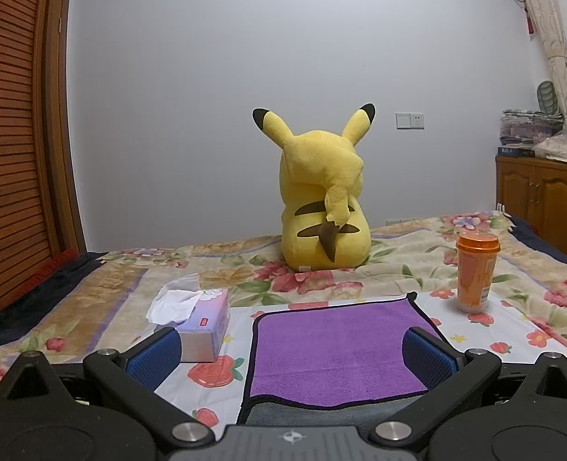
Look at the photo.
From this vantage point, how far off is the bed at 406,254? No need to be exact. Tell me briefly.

0.9m, roughly.

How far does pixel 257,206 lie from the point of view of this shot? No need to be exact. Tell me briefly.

Roughly 1.9m.

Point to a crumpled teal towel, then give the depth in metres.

I'd need a view that shows the crumpled teal towel, and this one doesn't.

